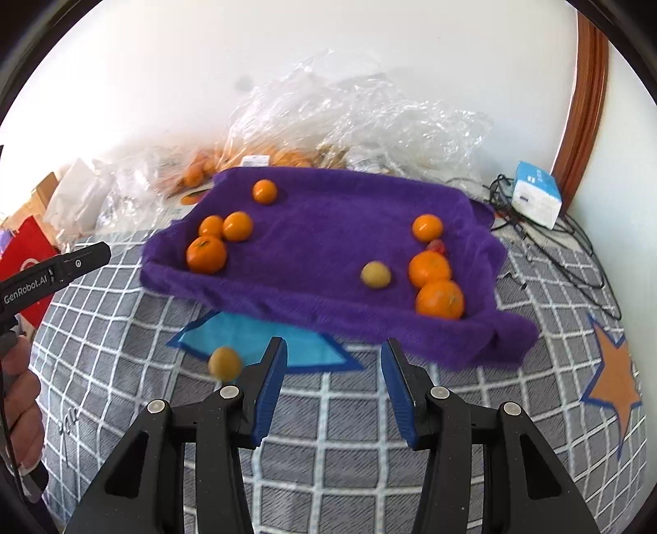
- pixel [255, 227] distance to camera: 288mm
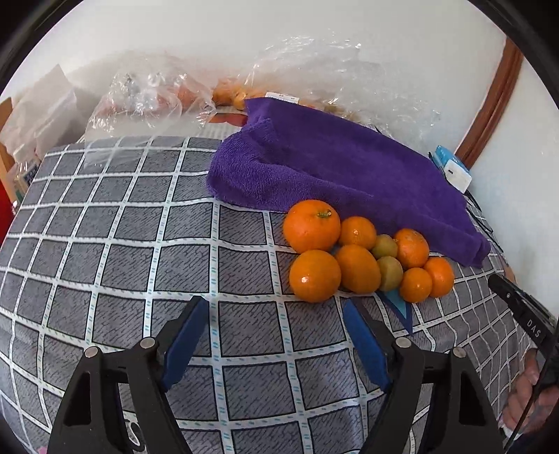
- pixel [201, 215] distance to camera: 155mm
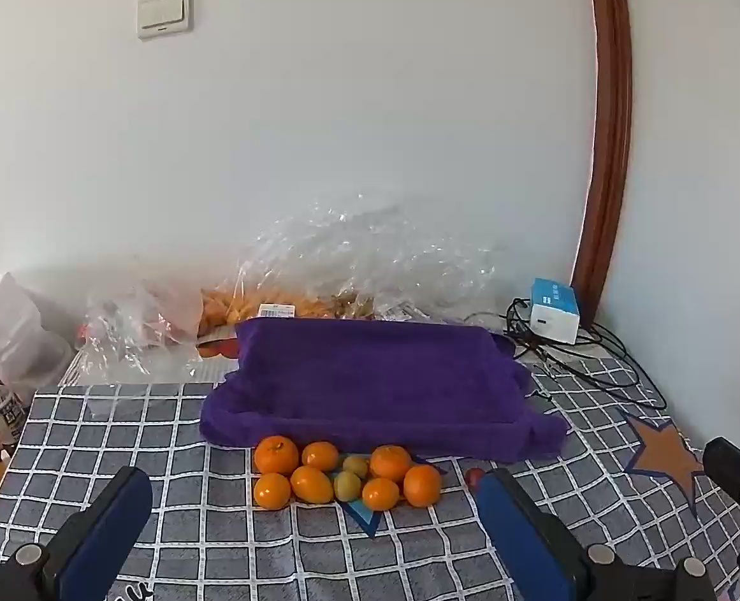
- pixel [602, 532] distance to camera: 289mm
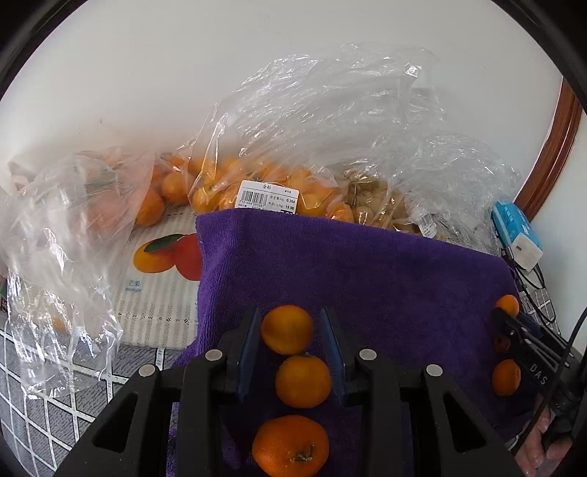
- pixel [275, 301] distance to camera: 160mm
